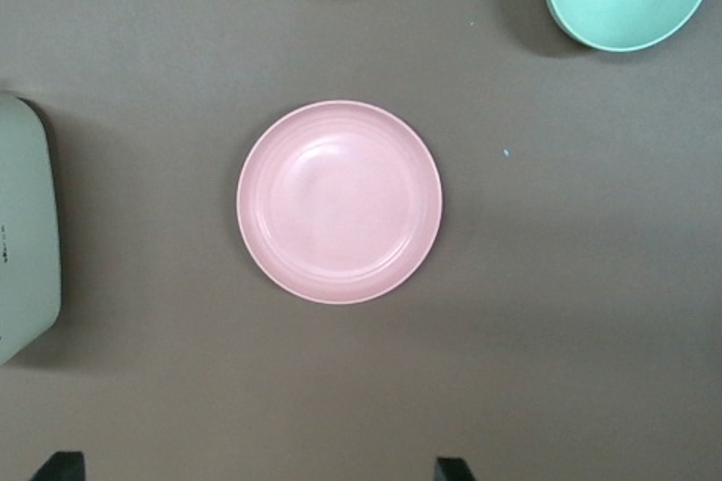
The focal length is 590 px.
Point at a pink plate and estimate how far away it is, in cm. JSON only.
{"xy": [339, 202], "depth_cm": 59.4}
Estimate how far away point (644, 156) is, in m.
0.570
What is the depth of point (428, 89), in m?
0.566
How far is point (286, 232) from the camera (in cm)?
60.3
